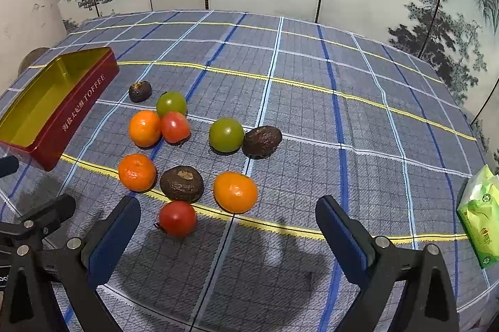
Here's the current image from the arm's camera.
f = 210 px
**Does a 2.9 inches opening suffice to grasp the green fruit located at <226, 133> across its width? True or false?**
true

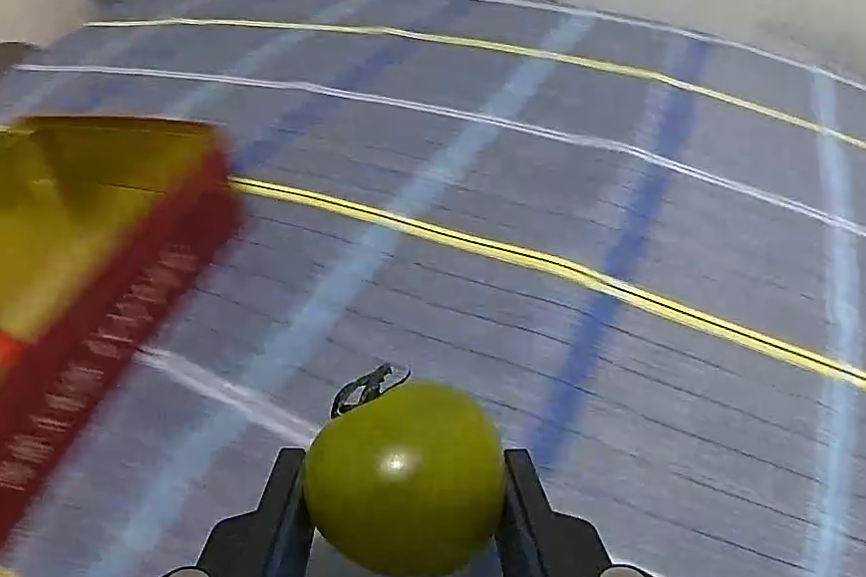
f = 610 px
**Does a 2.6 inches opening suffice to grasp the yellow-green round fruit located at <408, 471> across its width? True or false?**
true

